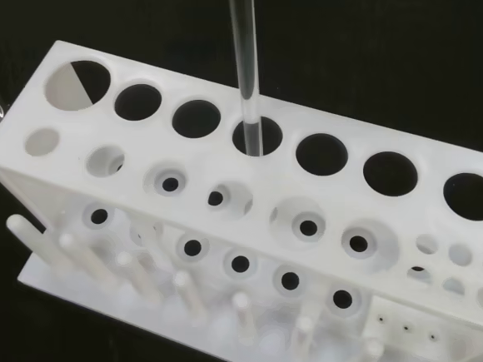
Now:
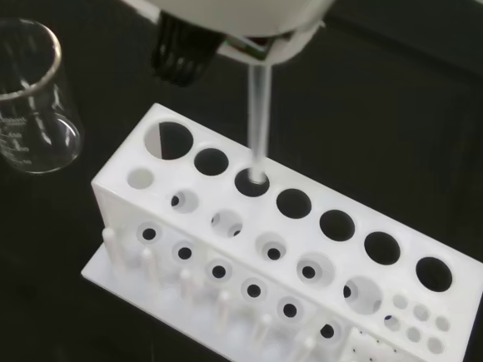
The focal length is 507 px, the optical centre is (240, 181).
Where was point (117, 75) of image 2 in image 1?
[40, 33]
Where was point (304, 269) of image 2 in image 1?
[302, 224]
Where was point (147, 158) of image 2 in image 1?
[50, 113]
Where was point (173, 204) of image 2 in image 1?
[93, 167]
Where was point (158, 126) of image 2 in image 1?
[71, 70]
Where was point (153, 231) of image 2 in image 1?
[104, 212]
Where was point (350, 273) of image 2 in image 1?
[348, 217]
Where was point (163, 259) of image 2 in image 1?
[119, 244]
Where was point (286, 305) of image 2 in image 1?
[284, 275]
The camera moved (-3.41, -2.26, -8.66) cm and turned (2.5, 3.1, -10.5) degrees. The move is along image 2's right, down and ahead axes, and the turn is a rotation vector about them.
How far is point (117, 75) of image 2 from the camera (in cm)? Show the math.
In image 1: (40, 33)
Lens distortion: small
Without the rotation = (40, 33) rotated by (-2.5, -3.1, 10.5) degrees = (40, 17)
Disparity in x = 40 − 117 = -77 px
Pixels from centre = 40 − 240 = -200 px
Depth = (focal length × move right − pixels from centre × move ahead) ÷ disparity = (507 × (-3.41) − (-200) × (-8.66)) ÷ (-77) = (-1728.87 − 1732) ÷ (-77) = -3460.87 ÷ (-77) = 44.9 cm
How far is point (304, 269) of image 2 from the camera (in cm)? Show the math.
In image 1: (302, 224)
Lens distortion: small
Without the rotation = (302, 224) rotated by (-2.5, -3.1, 10.5) degrees = (264, 254)
Disparity in x = 264 − 304 = -40 px
Pixels from centre = 264 − 240 = 24 px
Depth = (focal length × move right − pixels from centre × move ahead) ÷ disparity = (507 × (-3.41) − 24 × (-8.66)) ÷ (-40) = (-1728.87 − (-207.84)) ÷ (-40) = -1521.03 ÷ (-40) = 38.0 cm
